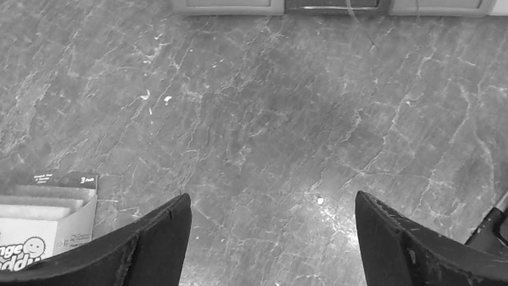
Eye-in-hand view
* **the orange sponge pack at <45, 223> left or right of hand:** left
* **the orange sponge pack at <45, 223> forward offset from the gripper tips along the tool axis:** 2.3 inches
